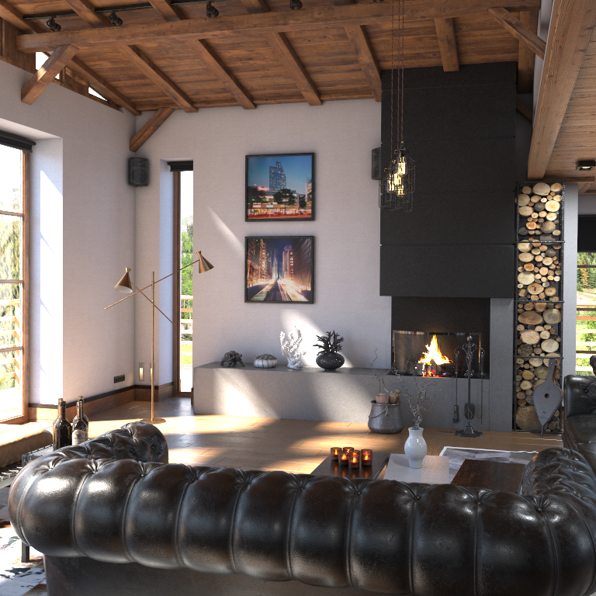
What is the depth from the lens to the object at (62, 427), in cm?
385.8
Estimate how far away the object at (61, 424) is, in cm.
393.8
